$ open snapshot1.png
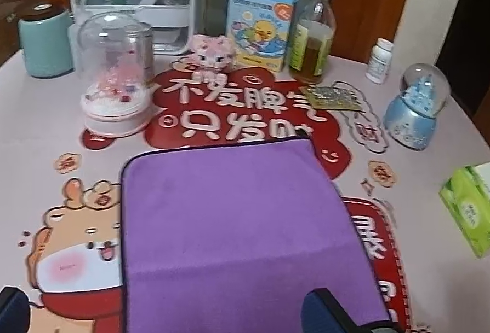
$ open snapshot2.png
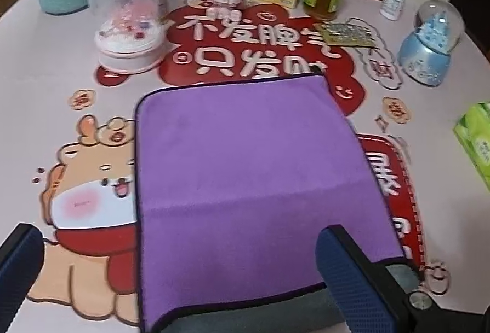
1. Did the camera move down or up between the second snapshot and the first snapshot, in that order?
Up
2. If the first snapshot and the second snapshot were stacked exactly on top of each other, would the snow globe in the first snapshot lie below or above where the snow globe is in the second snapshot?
Below
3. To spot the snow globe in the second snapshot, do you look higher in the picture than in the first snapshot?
Yes
